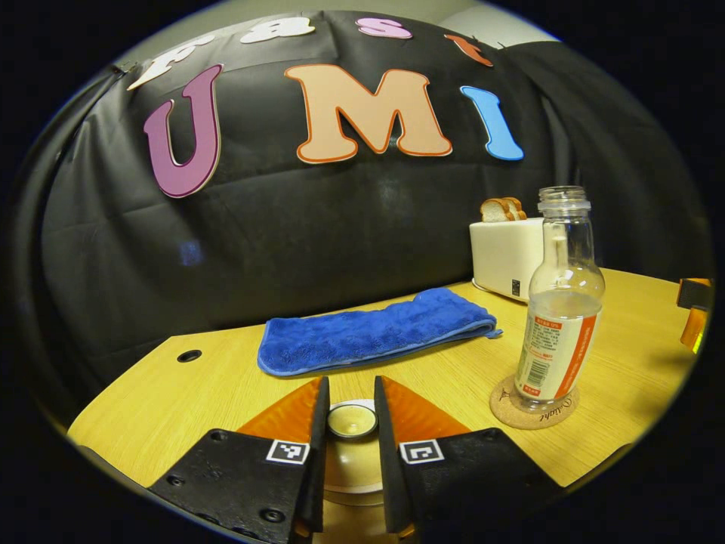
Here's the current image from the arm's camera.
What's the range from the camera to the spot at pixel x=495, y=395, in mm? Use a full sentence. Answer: In this image, the depth of the spot at pixel x=495, y=395 is roughly 176 mm.
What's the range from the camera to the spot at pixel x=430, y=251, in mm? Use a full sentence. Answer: In this image, the depth of the spot at pixel x=430, y=251 is roughly 520 mm.
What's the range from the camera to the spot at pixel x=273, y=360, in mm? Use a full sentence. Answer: In this image, the depth of the spot at pixel x=273, y=360 is roughly 273 mm.
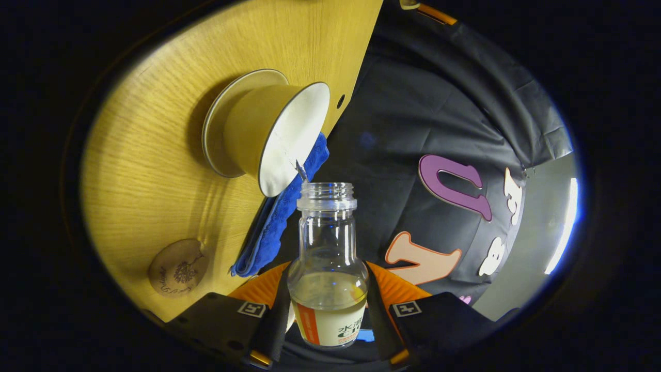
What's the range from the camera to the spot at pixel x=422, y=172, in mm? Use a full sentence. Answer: In this image, the depth of the spot at pixel x=422, y=172 is roughly 465 mm.
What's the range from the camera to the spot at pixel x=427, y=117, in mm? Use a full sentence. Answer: In this image, the depth of the spot at pixel x=427, y=117 is roughly 499 mm.
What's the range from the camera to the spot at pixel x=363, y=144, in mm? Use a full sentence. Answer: In this image, the depth of the spot at pixel x=363, y=144 is roughly 512 mm.
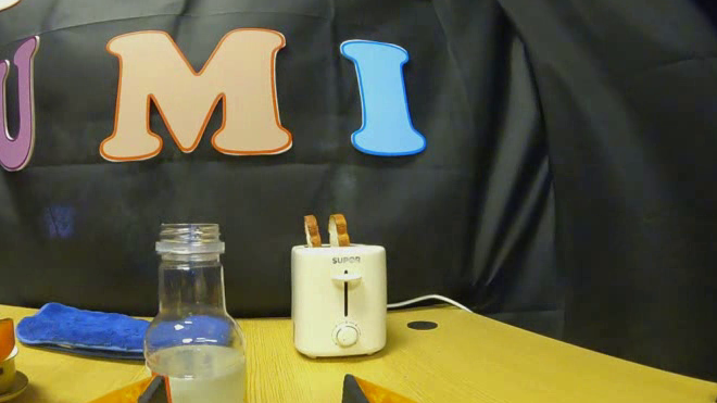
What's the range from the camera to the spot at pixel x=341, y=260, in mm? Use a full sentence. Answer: In this image, the depth of the spot at pixel x=341, y=260 is roughly 432 mm.
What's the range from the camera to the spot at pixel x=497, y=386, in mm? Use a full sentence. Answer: In this image, the depth of the spot at pixel x=497, y=386 is roughly 329 mm.
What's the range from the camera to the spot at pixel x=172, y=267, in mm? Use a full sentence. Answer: In this image, the depth of the spot at pixel x=172, y=267 is roughly 161 mm.
